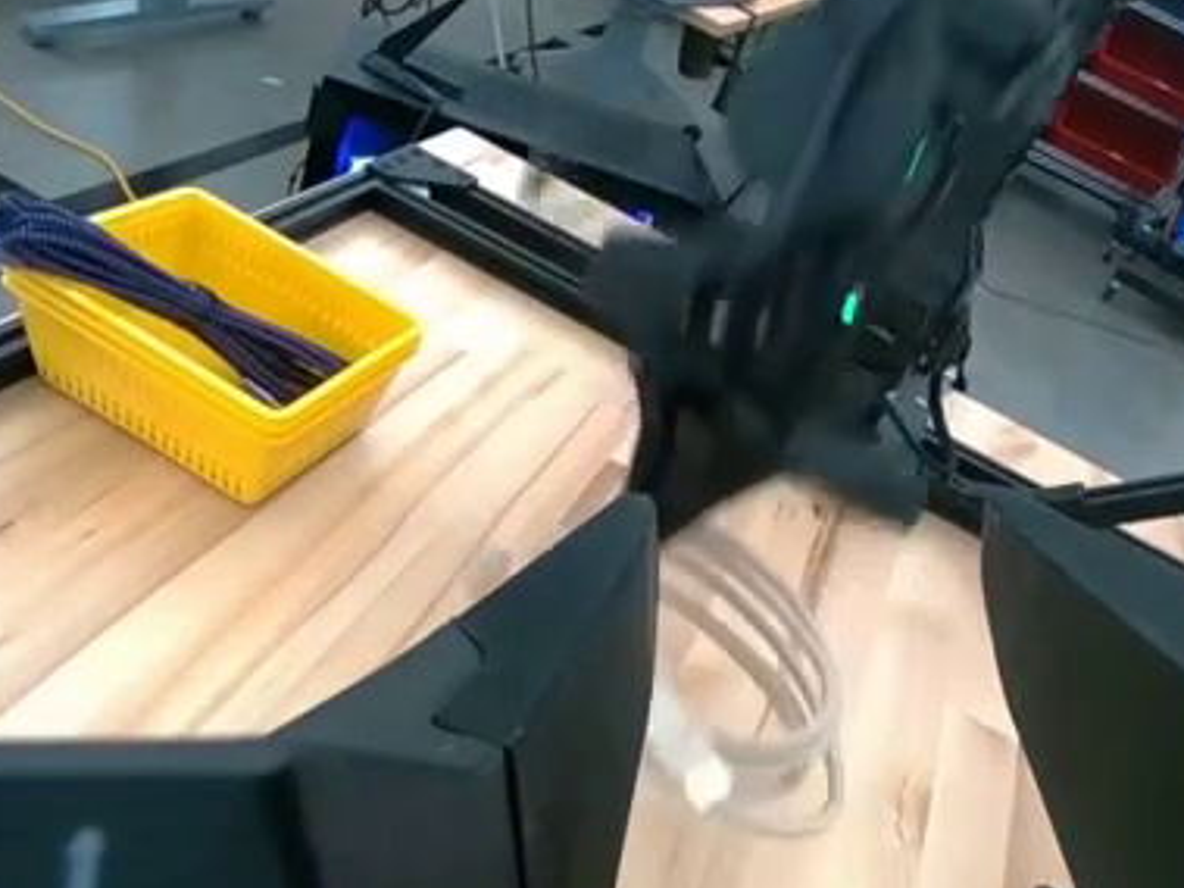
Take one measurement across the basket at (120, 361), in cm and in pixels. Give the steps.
Actual span: about 12.5 cm
Opposite edges: (134, 436), (263, 226)
Apparent span = sqrt((263 - 134)^2 + (436 - 226)^2) = 246 px
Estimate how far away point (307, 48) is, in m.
2.920
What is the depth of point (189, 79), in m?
2.519
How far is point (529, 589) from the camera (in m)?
0.081
